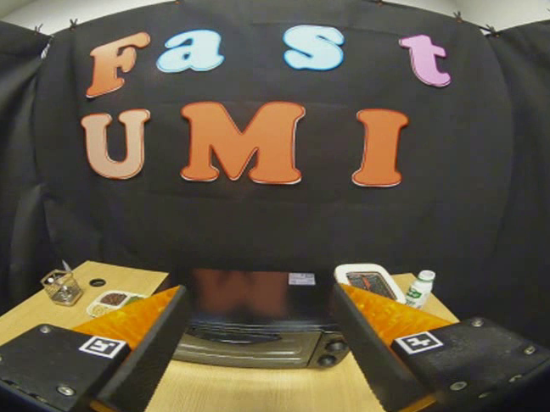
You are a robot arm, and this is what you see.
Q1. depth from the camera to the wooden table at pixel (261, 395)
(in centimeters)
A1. 38.9 centimetres

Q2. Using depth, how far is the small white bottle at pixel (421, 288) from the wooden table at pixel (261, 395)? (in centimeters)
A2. 42.8 centimetres

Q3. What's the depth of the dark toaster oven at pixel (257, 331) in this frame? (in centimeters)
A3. 37.4 centimetres

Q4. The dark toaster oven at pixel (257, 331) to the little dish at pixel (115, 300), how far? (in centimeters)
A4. 49.8 centimetres

